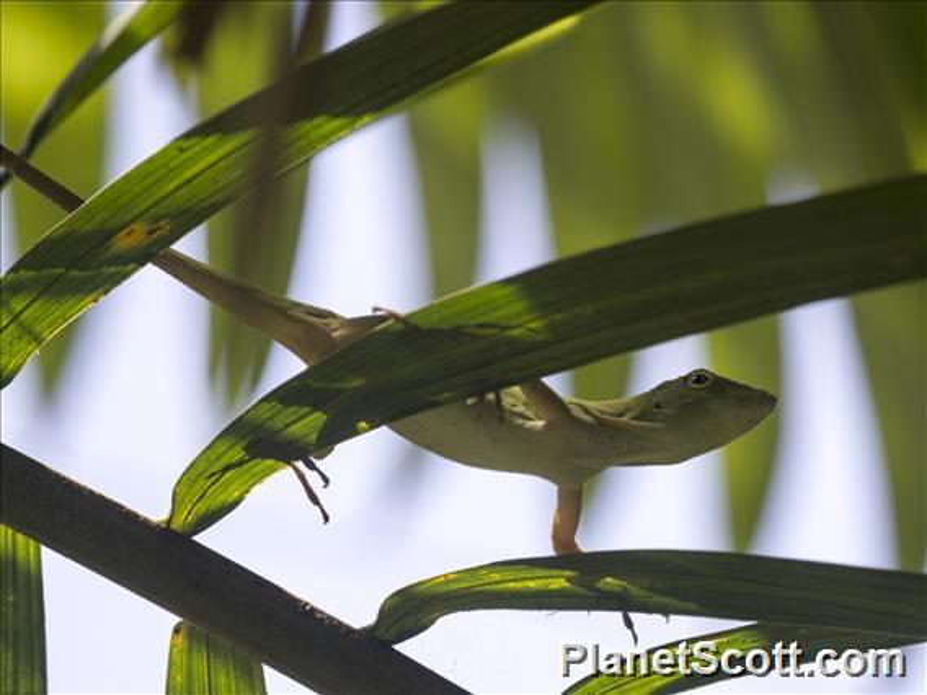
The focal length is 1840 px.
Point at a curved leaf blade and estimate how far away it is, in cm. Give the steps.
Position in the image: (668, 589)
Endpoints: (394, 594), (922, 589)
Span in pixels = √((922 − 394)² + (594 − 589)²) = 528 px
Real span ≈ 7.1 cm
Distance = focal length × real span ÷ span in pixels = 1840 × 7.1 ÷ 528 = 24.7 cm
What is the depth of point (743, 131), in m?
0.369
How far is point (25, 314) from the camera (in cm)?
25.1
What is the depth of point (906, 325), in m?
0.345
